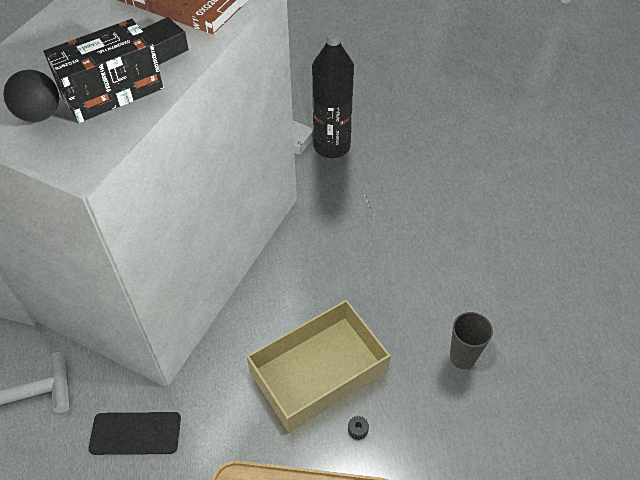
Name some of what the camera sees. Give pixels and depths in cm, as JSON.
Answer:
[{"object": "ball", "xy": [31, 95], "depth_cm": 85.3}, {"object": "phone", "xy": [135, 433], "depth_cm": 119.0}]

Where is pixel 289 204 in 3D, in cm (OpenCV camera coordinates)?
(-6.6, -7.7, 148.4)

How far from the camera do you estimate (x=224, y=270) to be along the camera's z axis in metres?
1.291

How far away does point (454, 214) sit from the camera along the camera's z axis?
1.488 m

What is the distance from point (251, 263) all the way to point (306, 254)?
0.380ft

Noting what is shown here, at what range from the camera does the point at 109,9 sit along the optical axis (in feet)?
3.441

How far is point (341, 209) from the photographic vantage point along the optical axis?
4.916 feet

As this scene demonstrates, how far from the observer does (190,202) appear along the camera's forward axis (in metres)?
1.067

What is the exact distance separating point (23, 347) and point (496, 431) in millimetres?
889

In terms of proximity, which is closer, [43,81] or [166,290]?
[43,81]

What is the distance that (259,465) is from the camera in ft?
3.781

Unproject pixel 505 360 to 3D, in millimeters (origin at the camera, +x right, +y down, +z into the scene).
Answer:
(347, 226, 1280)

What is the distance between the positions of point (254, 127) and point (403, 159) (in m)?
0.511

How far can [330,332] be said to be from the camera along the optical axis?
1.313 m

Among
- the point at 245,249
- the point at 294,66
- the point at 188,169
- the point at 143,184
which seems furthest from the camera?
the point at 294,66

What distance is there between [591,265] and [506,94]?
0.529 m

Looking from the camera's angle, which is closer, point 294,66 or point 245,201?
point 245,201

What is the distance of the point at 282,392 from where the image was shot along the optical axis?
4.069 feet
